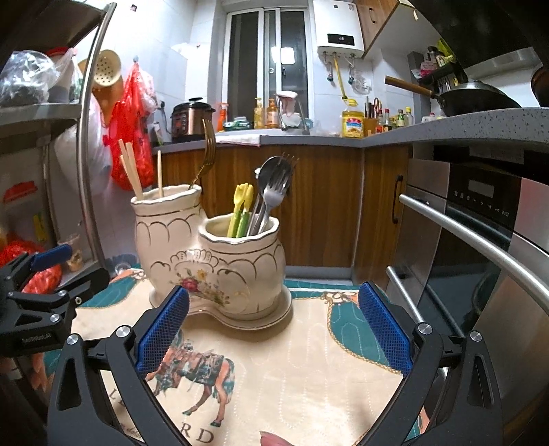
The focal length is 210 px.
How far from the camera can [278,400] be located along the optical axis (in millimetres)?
136

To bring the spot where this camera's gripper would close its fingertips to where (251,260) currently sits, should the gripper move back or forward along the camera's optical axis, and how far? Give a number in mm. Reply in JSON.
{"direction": "forward", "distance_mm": 56}

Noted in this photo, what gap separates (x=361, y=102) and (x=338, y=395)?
1.609 m

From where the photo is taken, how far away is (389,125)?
102.6cm

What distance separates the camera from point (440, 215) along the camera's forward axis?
29.8 centimetres

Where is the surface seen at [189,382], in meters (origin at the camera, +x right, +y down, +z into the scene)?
(-0.080, 0.146, 0.147)

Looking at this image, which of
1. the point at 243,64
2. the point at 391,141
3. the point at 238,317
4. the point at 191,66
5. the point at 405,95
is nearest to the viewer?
the point at 238,317

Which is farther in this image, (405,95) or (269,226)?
(405,95)

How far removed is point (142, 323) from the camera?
0.214 ft

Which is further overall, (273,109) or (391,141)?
(273,109)

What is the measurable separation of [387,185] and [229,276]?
66.9 centimetres

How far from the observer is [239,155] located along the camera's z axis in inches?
39.98

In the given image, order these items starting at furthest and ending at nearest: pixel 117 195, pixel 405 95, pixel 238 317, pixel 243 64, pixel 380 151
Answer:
pixel 243 64 → pixel 405 95 → pixel 117 195 → pixel 380 151 → pixel 238 317

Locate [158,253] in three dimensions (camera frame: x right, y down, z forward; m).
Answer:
(-0.115, 0.026, 0.186)

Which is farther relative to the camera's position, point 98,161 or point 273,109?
point 273,109

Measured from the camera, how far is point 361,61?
3.786 ft

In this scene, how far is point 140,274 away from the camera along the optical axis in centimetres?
31.0

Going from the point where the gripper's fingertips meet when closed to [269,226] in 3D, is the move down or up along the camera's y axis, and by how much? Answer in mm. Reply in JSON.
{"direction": "up", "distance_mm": 37}

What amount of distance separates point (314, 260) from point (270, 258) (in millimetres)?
1002

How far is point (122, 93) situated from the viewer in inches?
27.96

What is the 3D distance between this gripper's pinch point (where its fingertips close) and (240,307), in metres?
0.088

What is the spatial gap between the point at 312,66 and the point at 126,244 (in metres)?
1.769

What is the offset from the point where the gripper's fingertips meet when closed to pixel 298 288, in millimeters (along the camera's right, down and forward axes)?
(33, 52, 165)

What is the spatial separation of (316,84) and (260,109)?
19.03 inches

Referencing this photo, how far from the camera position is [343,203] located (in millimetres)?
1034

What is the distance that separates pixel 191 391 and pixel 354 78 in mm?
1803

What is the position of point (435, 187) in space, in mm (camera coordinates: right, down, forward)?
(357, -87, 365)
